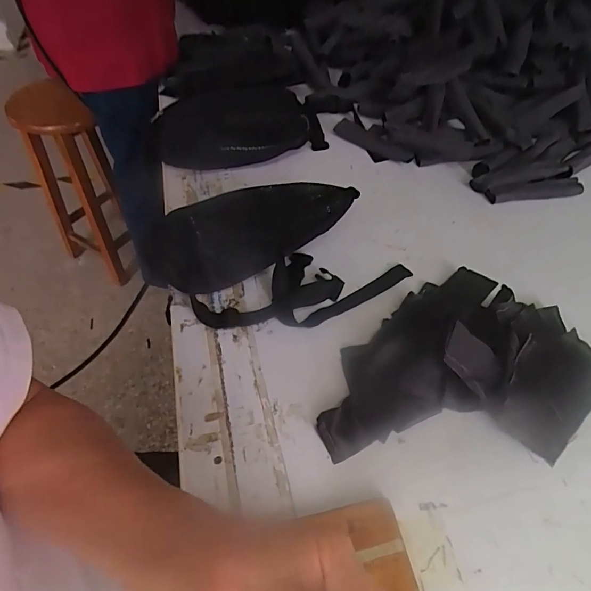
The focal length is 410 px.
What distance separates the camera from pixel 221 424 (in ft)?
1.404

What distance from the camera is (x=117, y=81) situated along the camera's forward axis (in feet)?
2.814

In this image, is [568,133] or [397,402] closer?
[397,402]

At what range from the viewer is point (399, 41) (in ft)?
2.701

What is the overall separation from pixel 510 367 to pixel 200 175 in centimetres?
54.3

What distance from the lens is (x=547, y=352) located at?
1.488 ft

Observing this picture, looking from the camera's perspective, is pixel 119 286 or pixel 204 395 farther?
pixel 119 286

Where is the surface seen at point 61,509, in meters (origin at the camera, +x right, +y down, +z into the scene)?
(-0.138, 0.126, 0.240)

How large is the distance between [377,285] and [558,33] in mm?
627

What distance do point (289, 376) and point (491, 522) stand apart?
0.774ft

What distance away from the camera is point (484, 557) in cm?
36.0

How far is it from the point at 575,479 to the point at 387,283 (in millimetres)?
287

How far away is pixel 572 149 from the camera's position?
0.722m

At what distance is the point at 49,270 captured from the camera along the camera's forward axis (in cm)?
177.0

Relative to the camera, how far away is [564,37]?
2.473ft

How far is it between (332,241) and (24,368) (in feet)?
1.395

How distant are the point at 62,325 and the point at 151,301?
13.64 inches

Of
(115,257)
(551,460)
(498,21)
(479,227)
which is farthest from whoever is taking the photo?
(115,257)

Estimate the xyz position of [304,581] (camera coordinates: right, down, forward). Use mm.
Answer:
(4, 124, 178)

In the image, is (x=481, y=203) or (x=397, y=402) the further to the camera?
(x=481, y=203)

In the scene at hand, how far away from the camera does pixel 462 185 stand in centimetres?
68.2

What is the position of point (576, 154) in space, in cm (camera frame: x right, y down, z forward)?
(48.2, -24.1, 70.1)

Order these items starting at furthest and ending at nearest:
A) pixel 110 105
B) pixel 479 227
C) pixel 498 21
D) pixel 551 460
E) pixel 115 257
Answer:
1. pixel 115 257
2. pixel 110 105
3. pixel 498 21
4. pixel 479 227
5. pixel 551 460
